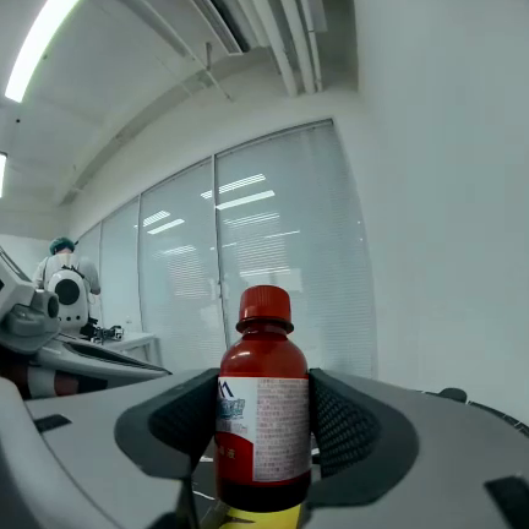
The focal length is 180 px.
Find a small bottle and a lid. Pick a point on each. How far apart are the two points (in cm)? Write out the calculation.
Small bottle: at (262, 424), depth ≈ 7.6 cm
Lid: at (262, 301), depth ≈ 10.4 cm
Gap across the image ≈ 5.8 cm
Depth gap = 10.4 - 7.6 = 2.8 cm
Distance = sqrt(gap across the image^2 + depth gap^2) = sqrt(5.8^2 + 2.8^2) = 6.4 cm
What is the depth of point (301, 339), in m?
0.99
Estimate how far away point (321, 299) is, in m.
1.19
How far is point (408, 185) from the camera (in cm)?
96.9
